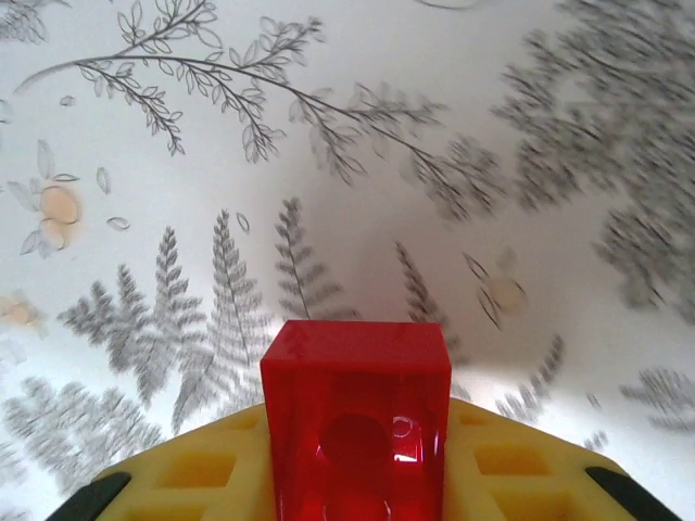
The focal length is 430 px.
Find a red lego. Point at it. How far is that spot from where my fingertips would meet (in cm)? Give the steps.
Where the fingertips would meet: at (356, 421), depth ≈ 9.3 cm
Red lego: at (355, 391), depth ≈ 7.2 cm
Ahead = object depth − fingertip depth = 7.2 − 9.3 = -2.1 cm
Right of the fingertips ≈ 0.0 cm
Down from the fingertips ≈ -1.3 cm
Distance = √(ahead² + right² + down²) = √((-2.1)² + 0.0² + (-1.3)²) = 2.5 cm
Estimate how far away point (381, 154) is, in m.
0.097
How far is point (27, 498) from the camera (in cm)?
16.5
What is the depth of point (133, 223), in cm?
11.8
